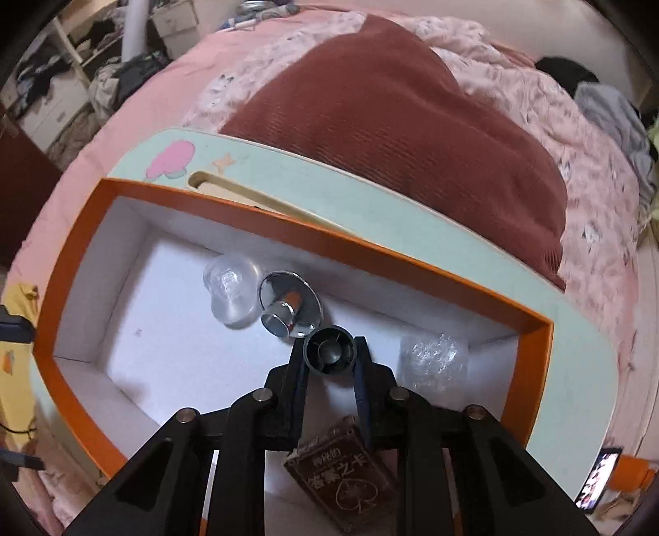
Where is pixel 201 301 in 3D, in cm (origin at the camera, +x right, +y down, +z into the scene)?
(-7.8, 1.3, 14.0)

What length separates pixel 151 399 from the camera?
12.2cm

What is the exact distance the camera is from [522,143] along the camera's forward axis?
0.496 feet

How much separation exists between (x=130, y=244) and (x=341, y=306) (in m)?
0.158

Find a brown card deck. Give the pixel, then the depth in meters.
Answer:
(346, 474), 0.089 meters

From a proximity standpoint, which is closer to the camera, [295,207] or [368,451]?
[368,451]

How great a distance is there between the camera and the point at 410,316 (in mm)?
116

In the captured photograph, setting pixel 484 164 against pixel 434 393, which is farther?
pixel 484 164

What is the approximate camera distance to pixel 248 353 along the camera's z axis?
130mm

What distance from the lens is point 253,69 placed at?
17.36 inches

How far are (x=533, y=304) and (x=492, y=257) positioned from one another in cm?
4.7

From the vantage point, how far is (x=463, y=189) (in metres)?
0.137

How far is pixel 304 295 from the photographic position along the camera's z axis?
12.4 cm

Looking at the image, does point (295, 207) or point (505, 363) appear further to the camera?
point (295, 207)

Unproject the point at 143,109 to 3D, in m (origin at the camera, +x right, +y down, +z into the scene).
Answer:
(-0.582, -0.534, 0.491)

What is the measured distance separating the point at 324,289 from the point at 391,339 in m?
0.044

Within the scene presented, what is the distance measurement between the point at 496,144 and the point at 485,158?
24 millimetres

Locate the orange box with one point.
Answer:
(74, 264)

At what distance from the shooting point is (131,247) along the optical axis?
0.474ft
